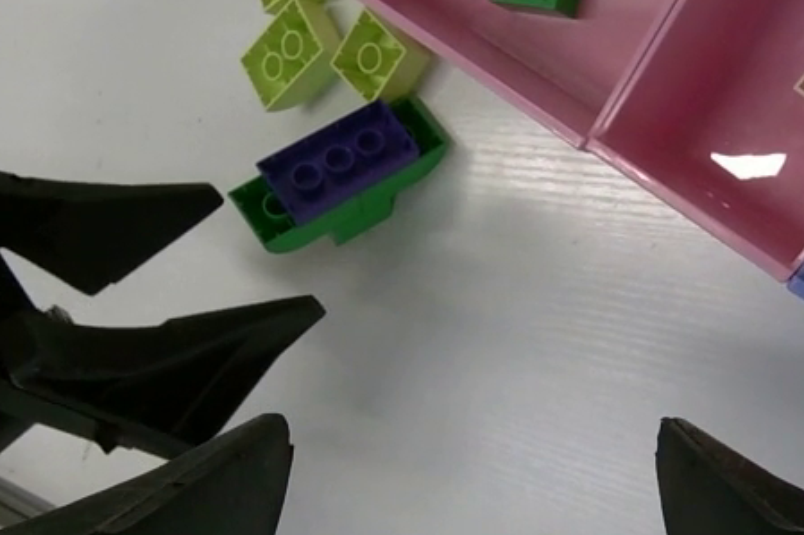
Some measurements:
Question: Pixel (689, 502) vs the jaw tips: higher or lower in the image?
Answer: lower

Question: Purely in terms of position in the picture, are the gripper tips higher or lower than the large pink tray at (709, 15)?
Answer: lower

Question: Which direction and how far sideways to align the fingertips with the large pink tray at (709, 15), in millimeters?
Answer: right 72 millimeters

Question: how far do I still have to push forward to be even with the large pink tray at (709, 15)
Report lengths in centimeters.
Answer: approx. 14.1 centimeters

